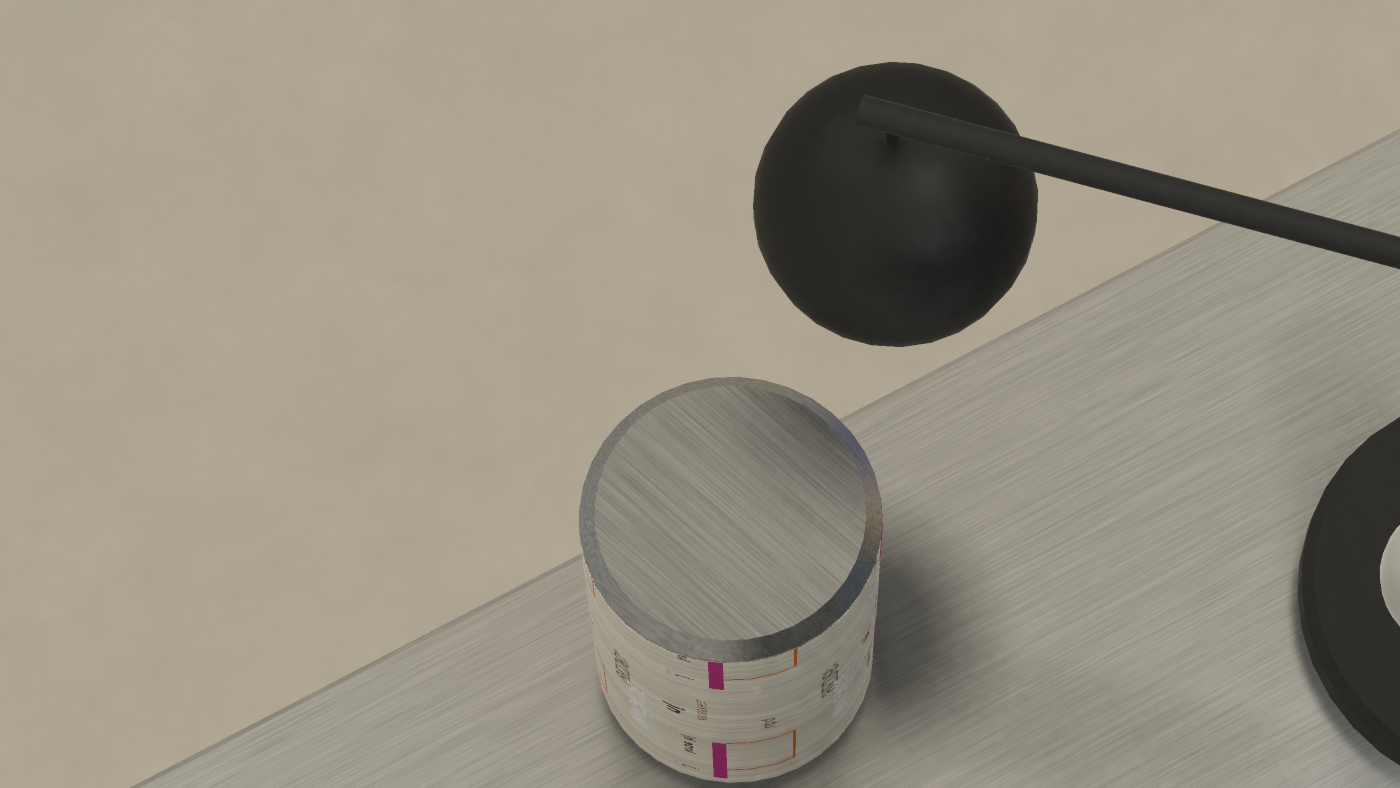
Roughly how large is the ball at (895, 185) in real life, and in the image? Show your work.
Actual size ≈ 6.6 cm
Edge pixels: (895, 62), (895, 346)
Size in pixels = 346 - 62 = 284 px
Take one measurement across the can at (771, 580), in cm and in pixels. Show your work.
Actual size ≈ 7.1 cm
Edge pixels: (585, 580), (878, 580)
Size in pixels = 878 - 585 = 293 px
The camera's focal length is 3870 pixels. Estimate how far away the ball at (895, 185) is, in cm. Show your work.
Distance from the camera = focal length · actual size / size in pixels = 3870 · 6.6 / 284 = 89.9 cm
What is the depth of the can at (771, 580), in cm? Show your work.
Distance from the camera = focal length · actual size / size in pixels = 3870 · 7.1 / 293 = 93.8 cm
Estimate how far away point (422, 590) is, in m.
1.816
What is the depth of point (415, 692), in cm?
103.9
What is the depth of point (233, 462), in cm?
184.2
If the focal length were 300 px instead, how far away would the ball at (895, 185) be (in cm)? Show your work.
Distance from the camera = focal length · actual size / size in pixels = 300 · 6.6 / 284 = 7.0 cm
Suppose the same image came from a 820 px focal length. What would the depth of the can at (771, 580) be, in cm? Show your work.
Distance from the camera = focal length · actual size / size in pixels = 820 · 7.1 / 293 = 19.9 cm
